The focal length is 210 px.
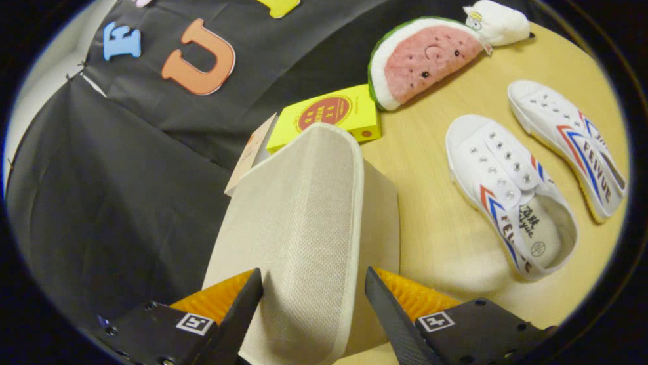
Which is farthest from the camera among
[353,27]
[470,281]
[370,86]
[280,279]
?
[353,27]

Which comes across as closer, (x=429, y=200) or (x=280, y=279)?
(x=280, y=279)

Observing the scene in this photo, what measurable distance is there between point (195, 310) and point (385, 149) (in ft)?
1.236

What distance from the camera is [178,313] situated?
0.198 ft

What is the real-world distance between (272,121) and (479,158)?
1.876ft

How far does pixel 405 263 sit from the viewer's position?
23.6cm

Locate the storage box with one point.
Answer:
(382, 221)

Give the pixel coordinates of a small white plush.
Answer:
[496, 21]

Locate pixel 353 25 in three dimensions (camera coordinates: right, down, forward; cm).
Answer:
(9.2, -53.8, 45.7)

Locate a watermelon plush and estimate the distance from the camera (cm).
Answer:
(421, 61), 28.4 cm

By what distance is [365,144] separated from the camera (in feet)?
1.353

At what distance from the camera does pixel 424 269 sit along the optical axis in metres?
0.213

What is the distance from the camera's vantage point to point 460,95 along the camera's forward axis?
0.969 ft

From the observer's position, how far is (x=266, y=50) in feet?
1.827

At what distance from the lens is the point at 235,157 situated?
0.958m

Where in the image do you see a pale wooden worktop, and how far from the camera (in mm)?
[450, 247], 205 mm

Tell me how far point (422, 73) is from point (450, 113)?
0.096 m

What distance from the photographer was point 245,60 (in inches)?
23.10

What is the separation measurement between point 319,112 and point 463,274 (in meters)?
0.451

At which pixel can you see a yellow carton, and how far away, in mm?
[328, 116], 440 mm

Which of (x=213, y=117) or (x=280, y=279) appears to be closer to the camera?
(x=280, y=279)

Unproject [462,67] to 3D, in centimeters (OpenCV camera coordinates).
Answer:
(30.1, -27.9, 31.0)
